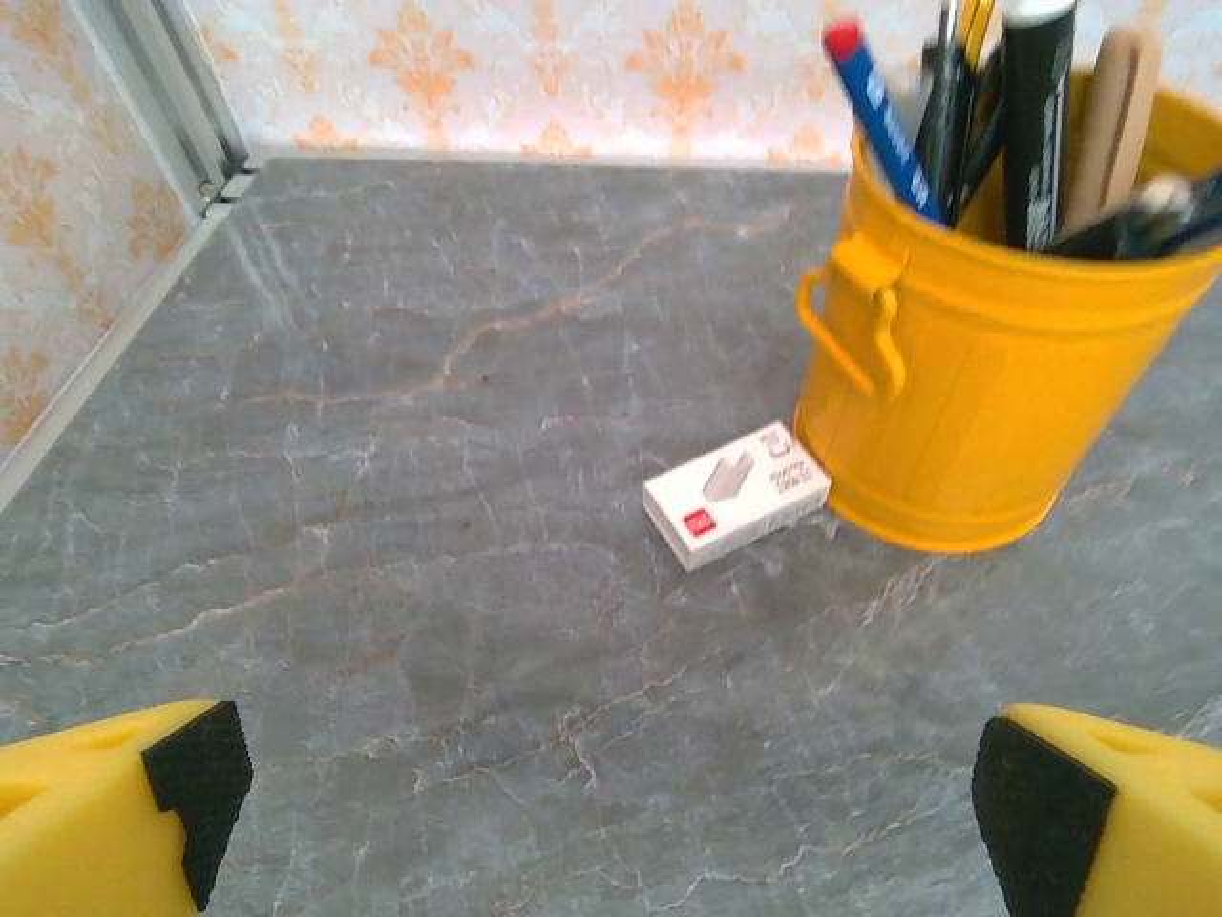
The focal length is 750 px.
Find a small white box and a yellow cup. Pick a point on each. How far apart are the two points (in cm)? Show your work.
Small white box: pixel (749, 488), depth ≈ 24.6 cm
Yellow cup: pixel (974, 362), depth ≈ 18.1 cm
Offset across the image ≈ 5.3 cm
Depth offset = 24.6 − 18.1 = 6.5 cm
Total distance = √(offset across the image² + depth offset²) = √(5.3² + 6.5²) = 8.4 cm
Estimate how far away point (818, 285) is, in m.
0.280
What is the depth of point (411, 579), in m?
0.250
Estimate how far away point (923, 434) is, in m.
0.207
